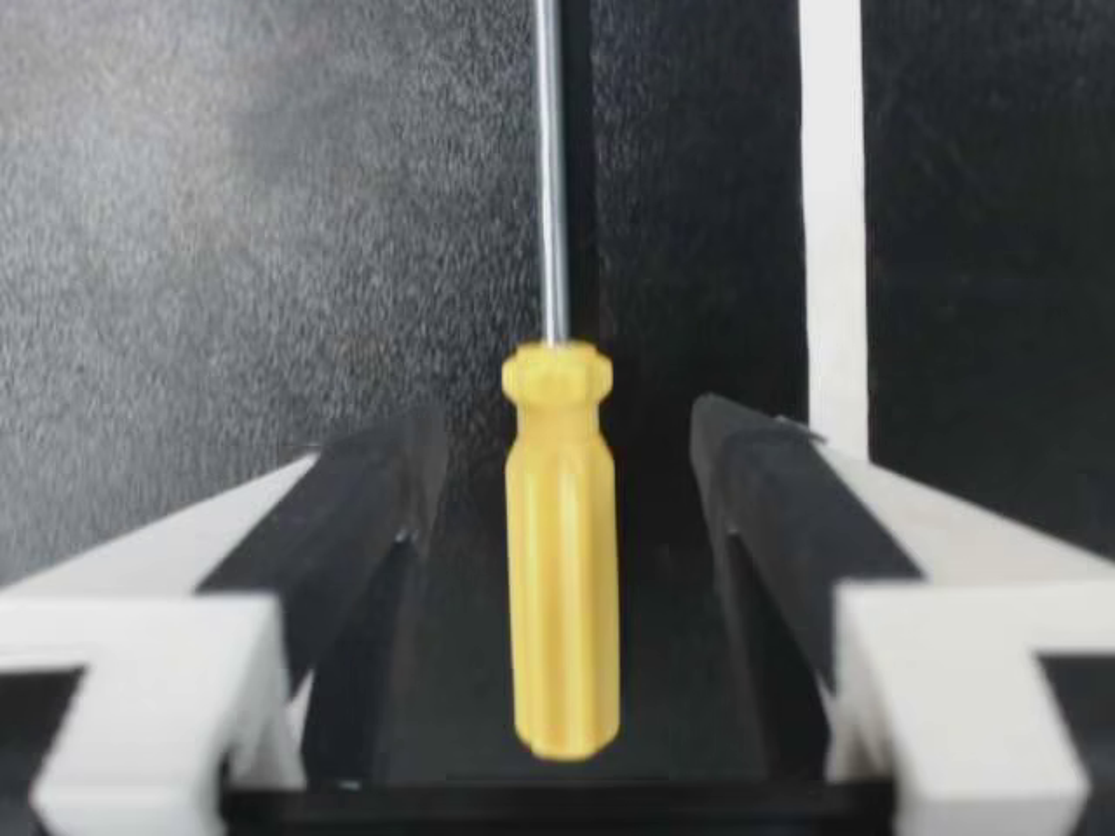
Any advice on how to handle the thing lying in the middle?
Close gently around its thick ridged part rather than the thin metal shaft.
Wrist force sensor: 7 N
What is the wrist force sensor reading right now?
The wrist force sensor reads 7 N.
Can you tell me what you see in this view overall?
A tool that looks like a screwdriver, with a yellow fluted handle and a thin metal shaft, lies on a dark surface. A white strip runs along the surface to its right. Two black and white gripper fingers sit open on either side of the handle.
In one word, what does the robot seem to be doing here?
Grasping
Guess how far the handle seen at x=561, y=556 is from the lens. (in centimetres) Format: JSON
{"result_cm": 16.9}
Give me the width of the handle seen at x=561, y=556, please. (in centimetres) Format: JSON
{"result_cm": 1.7}
What's the real length of the handle seen at x=561, y=556, longest dimension (centimetres)? Format: JSON
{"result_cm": 6.4}
